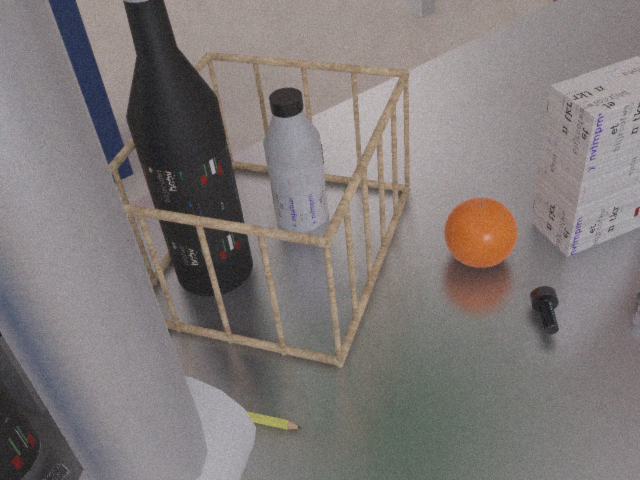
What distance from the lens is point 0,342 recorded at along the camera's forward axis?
54.7cm

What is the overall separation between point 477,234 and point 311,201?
0.16m

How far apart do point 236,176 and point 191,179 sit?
0.23 m

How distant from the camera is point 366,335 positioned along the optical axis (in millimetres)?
640

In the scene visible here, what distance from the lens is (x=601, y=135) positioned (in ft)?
1.96

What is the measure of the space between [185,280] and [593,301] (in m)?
0.37

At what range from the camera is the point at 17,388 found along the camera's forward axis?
59.7 cm

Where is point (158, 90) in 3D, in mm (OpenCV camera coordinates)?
(-124, -114, 556)

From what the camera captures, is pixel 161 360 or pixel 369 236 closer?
pixel 161 360

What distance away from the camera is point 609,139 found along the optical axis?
0.61 metres

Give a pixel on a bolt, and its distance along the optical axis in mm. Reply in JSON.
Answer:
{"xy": [546, 307], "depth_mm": 624}

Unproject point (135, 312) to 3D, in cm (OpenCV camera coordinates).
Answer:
(-7.2, 2.8, 28.5)

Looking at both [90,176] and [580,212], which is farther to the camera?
[580,212]

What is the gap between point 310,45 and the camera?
2.82 metres

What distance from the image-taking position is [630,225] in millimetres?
699

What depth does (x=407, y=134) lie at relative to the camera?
2.382 feet

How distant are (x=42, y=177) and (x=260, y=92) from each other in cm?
54.1

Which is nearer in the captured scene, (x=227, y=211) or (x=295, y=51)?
(x=227, y=211)
